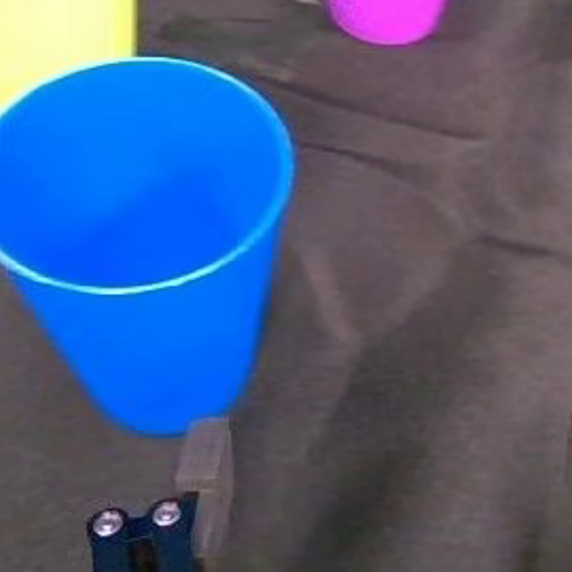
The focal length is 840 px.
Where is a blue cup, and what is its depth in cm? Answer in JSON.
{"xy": [138, 246], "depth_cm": 22.4}
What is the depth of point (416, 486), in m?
0.21
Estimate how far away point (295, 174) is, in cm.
27.6
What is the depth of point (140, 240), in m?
0.22
